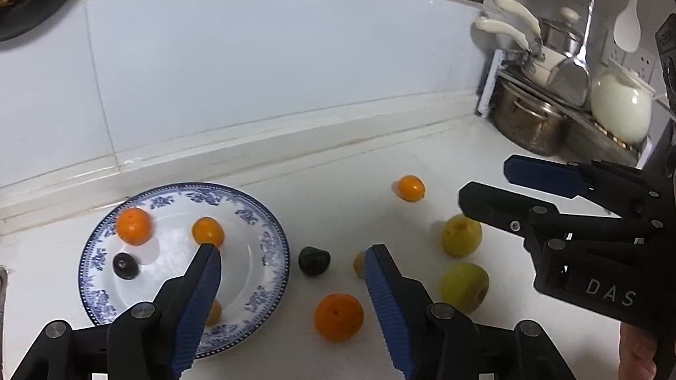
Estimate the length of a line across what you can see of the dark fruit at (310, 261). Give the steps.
Real span ~ 3.1 cm
Opposite edges: (297, 257), (328, 267)
Span in the image = sqrt((328 - 297)**2 + (267 - 257)**2) = 33 px
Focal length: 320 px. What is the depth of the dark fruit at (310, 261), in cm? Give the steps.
Distance = focal length * real span / span in the image = 320 * 3.1 / 33 = 30.1 cm
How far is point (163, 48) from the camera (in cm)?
30.2
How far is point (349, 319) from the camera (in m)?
0.230
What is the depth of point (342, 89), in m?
0.452
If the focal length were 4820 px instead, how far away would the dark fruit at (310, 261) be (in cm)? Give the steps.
Distance = focal length * real span / span in the image = 4820 * 3.1 / 33 = 452.8 cm
